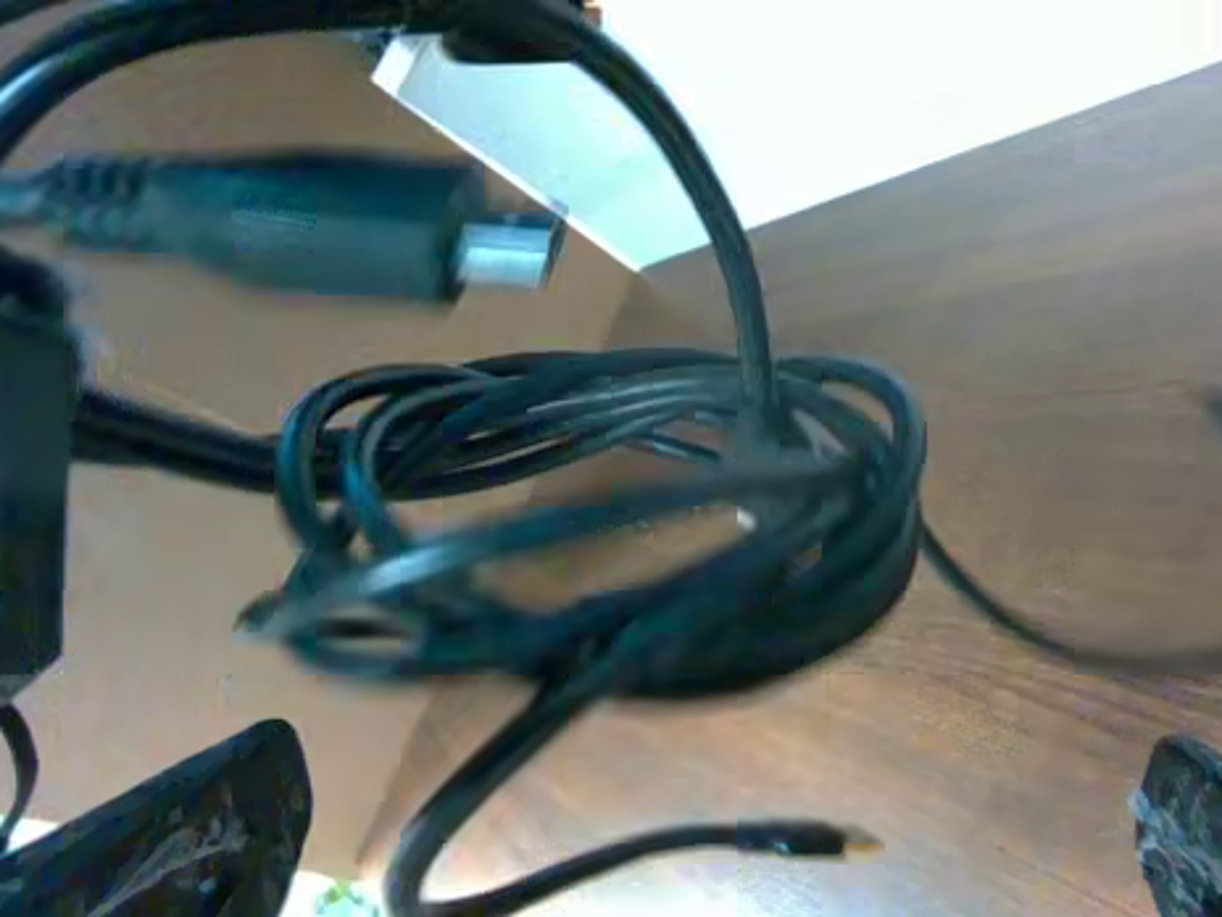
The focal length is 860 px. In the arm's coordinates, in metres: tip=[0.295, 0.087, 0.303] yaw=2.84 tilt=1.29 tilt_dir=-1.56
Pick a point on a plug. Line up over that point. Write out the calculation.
Plug: pixel (314, 225)
Going straight down, the gripper lands: below the image
Error right in the image: about 0.005 m
Error up in the image: about 0.038 m
Image right, in the arm's axes = (cos(yaw), sin(yaw)) = (cos(2.84), sin(2.84)) = (-0.955, 0.297)
Image up, in the arm's axes = (-sin(yaw), cos(yaw)) = (-0.297, -0.955)
Move = error right * image right + error up * image up = 0.005 * (-0.955, 0.297) + 0.038 * (-0.297, -0.955) = (-0.016, -0.035) m
New position = tip + move = (0.295, 0.087) + (-0.016, -0.035) = (0.279, 0.052) m
Distance to move = sqrt((-0.016)^2 + (-0.035)^2) = 0.038 m
Lined up before the move (within 0.02 m)? 0.038 >= 0.02, so no
